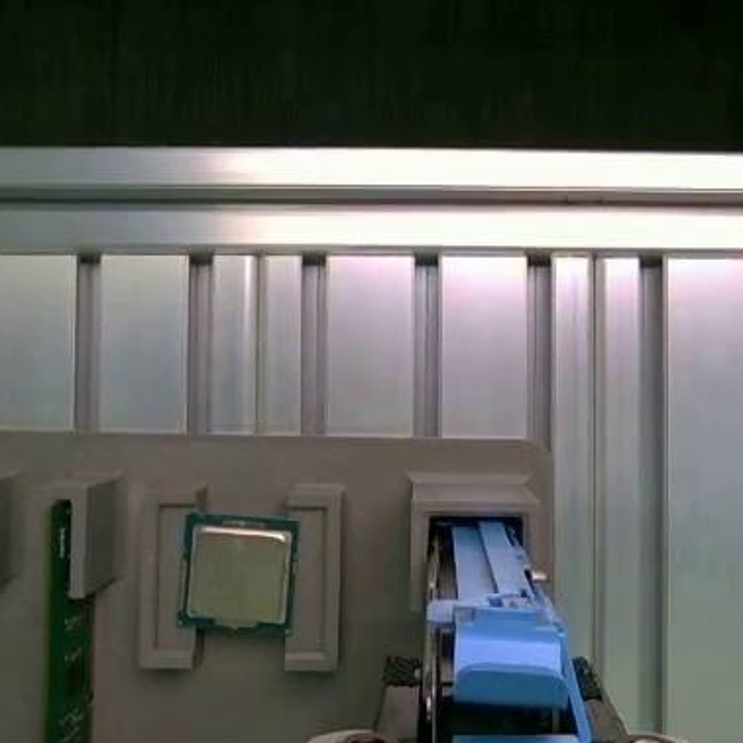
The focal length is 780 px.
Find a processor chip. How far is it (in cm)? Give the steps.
Pixel: (238, 571)
Edge pixels: (182, 570), (294, 578)
Apparent size = √((294 − 182)² + (578 − 570)²) = 112 px
Real size ≈ 3.6 cm
Depth = focal length × real size / apparent size = 780 × 3.6 / 112 = 25.1 cm
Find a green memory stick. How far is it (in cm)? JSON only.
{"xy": [61, 655], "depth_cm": 24.2}
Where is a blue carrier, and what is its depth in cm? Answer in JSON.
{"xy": [498, 647], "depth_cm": 12.0}
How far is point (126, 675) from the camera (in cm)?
25.9
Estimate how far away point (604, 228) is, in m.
0.275
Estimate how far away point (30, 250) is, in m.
0.270
